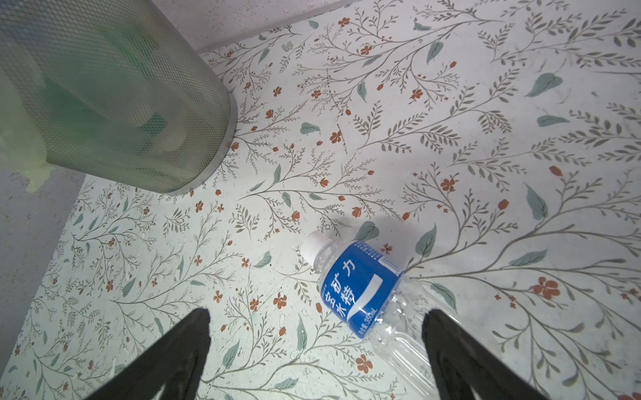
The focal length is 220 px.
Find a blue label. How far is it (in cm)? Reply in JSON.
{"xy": [361, 279], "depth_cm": 17.6}
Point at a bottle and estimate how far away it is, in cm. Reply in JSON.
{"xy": [377, 300], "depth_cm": 16.8}
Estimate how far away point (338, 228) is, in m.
0.26
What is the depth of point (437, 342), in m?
0.09
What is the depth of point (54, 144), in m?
0.22
